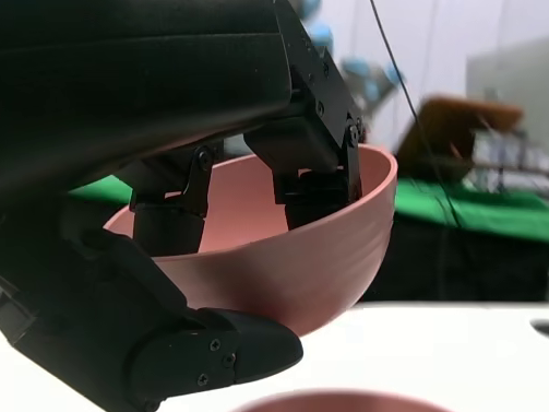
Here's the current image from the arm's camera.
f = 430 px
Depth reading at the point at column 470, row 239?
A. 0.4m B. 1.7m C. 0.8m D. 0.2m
C
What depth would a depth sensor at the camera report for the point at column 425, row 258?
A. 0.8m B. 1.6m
A
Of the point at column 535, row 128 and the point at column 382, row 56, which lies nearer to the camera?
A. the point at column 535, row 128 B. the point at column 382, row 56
A
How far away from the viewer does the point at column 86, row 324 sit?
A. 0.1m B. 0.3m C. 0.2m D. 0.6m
A
